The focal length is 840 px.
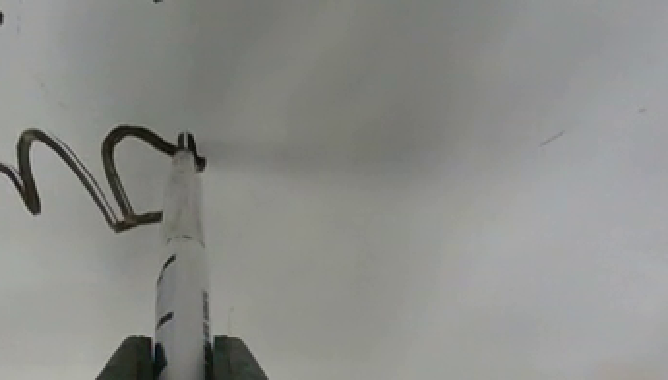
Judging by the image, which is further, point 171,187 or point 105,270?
point 105,270

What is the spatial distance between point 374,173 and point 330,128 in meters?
0.017

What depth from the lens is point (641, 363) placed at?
247 millimetres

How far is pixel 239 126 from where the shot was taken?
0.177 meters

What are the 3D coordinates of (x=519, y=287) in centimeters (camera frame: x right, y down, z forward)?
(4.6, 2.5, 22.1)

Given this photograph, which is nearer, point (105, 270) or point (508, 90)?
point (508, 90)

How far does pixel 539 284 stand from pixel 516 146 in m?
0.049

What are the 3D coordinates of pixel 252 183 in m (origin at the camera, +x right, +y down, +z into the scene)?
(-0.019, -0.001, 0.190)

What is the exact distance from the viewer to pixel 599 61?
6.67 inches

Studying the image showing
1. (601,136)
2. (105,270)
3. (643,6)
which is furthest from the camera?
(105,270)

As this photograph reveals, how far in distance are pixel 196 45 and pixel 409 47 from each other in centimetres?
4.0

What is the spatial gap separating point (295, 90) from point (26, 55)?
5.4 centimetres

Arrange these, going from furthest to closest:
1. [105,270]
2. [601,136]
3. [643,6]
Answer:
[105,270] → [601,136] → [643,6]

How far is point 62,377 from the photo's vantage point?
250 millimetres

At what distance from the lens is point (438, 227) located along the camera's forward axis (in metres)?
0.203

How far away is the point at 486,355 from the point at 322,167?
88mm

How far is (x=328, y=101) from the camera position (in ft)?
0.570

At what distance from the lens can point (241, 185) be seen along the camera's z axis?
0.623 ft

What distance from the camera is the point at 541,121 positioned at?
0.180 meters

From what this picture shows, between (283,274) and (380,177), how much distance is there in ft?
0.135

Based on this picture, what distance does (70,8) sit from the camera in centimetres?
15.4

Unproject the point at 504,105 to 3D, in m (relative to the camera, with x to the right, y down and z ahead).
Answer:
(0.033, -0.016, 0.176)
